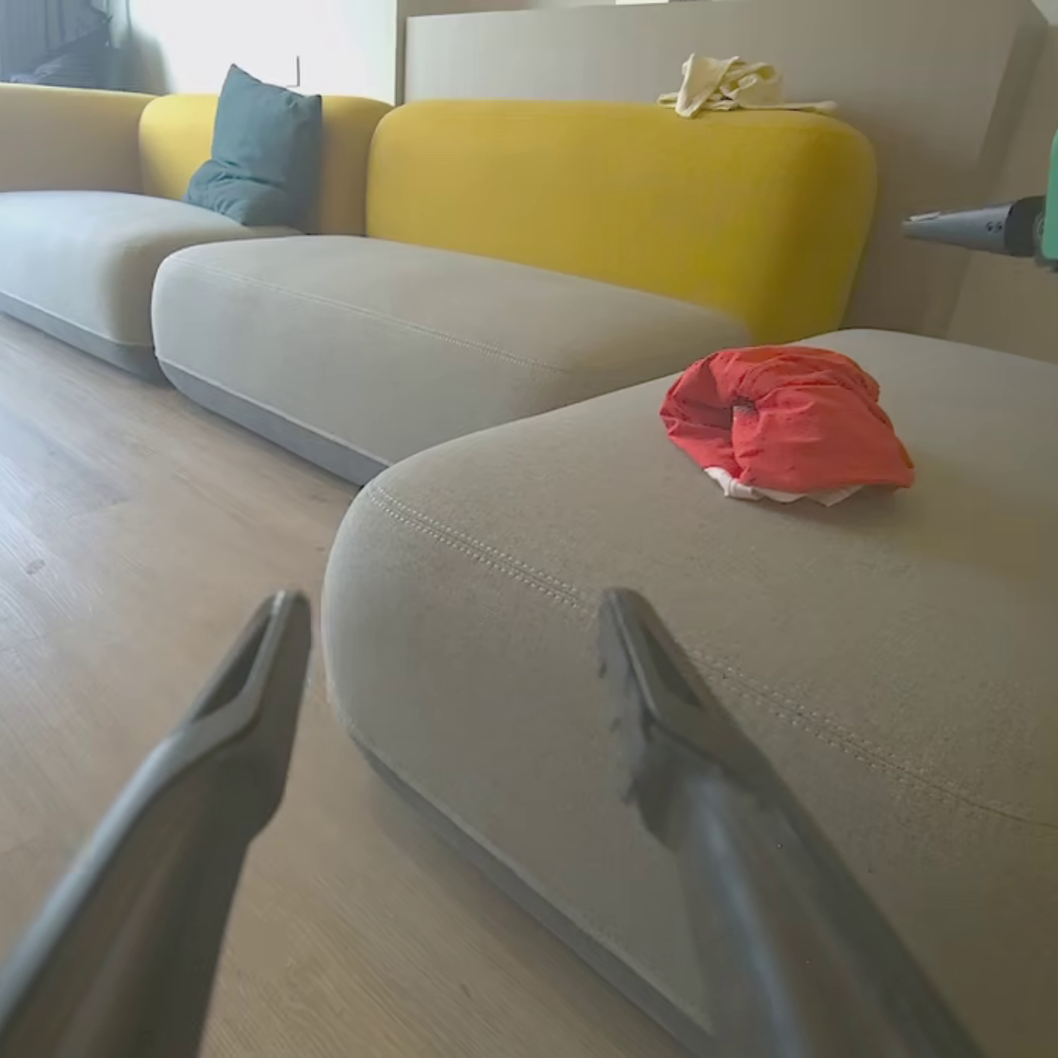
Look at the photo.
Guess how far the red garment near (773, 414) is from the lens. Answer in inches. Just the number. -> 20.3
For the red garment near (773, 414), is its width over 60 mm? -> Yep.
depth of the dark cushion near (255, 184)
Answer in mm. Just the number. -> 1799
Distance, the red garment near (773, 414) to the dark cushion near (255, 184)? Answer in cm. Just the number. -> 165.8
